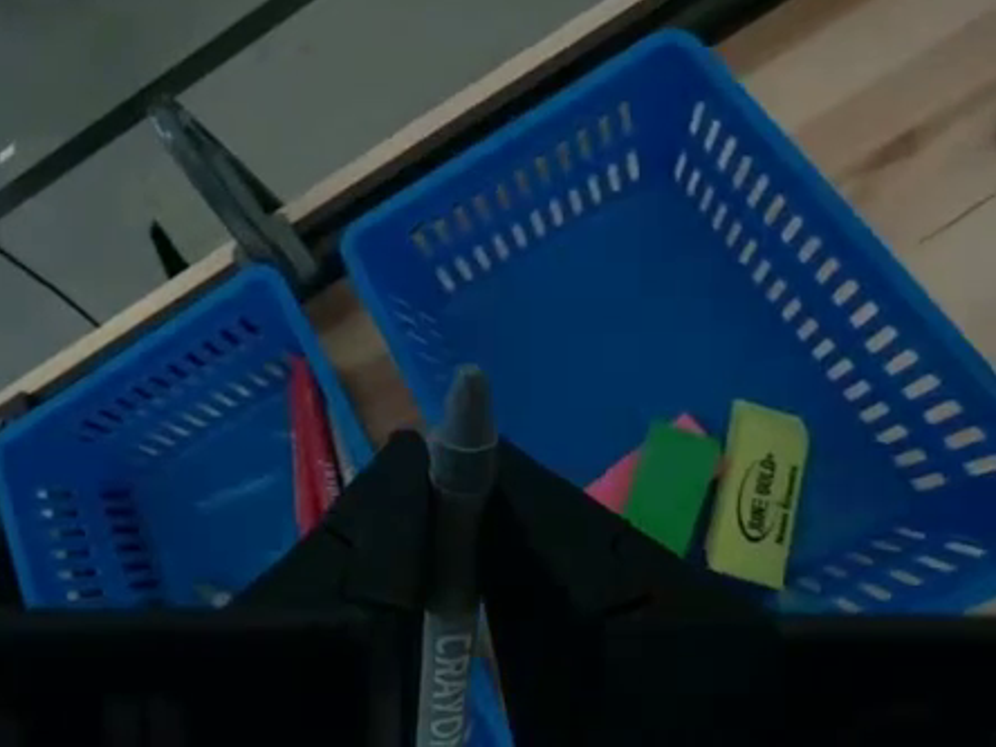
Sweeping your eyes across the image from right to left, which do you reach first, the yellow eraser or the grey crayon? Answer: The yellow eraser.
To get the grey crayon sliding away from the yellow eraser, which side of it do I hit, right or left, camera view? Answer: Right.
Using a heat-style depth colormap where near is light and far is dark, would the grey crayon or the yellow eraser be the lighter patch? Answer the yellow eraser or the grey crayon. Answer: The grey crayon.
